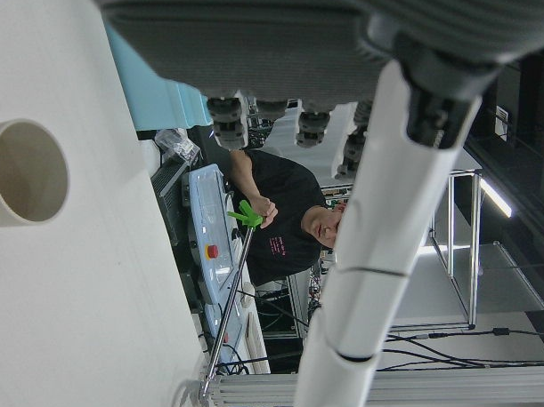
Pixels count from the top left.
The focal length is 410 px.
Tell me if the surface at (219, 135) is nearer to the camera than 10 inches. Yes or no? yes
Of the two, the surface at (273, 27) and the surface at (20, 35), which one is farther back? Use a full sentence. Between the surface at (273, 27) and the surface at (20, 35), the more distant from the lens is the surface at (20, 35).
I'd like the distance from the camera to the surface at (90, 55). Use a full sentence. The estimated depth of the surface at (90, 55) from the camera is 22.2 inches.
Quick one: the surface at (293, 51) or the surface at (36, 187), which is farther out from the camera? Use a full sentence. Checking the surface at (36, 187) against the surface at (293, 51), the farther from the camera turns out to be the surface at (36, 187).
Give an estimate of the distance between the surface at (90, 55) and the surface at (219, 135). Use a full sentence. The surface at (219, 135) lies at a distance from the surface at (90, 55) of about 19.0 inches.
